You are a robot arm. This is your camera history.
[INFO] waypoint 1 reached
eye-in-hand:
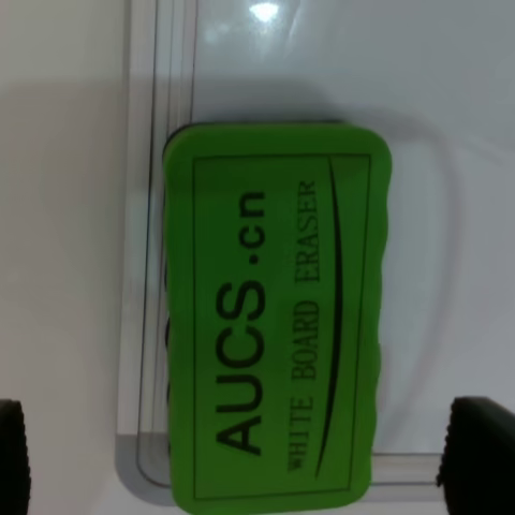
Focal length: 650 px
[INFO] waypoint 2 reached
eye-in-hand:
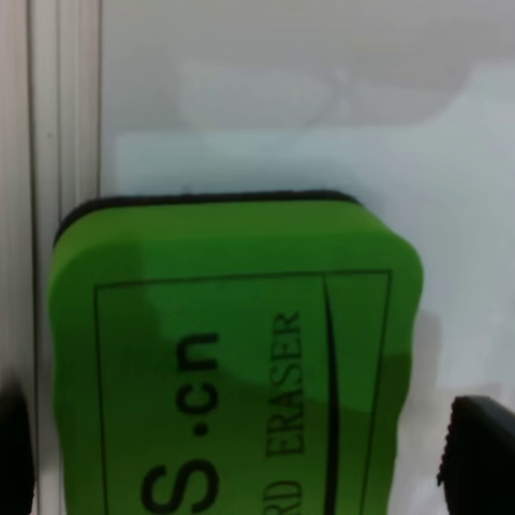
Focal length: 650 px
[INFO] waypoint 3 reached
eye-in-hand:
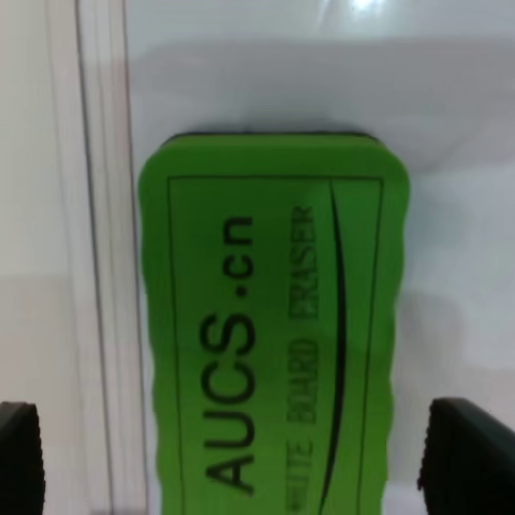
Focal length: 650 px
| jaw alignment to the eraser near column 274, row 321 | 1.0 cm to the right / 0.1 cm up |
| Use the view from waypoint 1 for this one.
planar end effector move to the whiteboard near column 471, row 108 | 6.5 cm to the right / 4.5 cm up |
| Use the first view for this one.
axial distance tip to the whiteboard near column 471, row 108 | 7.7 cm |
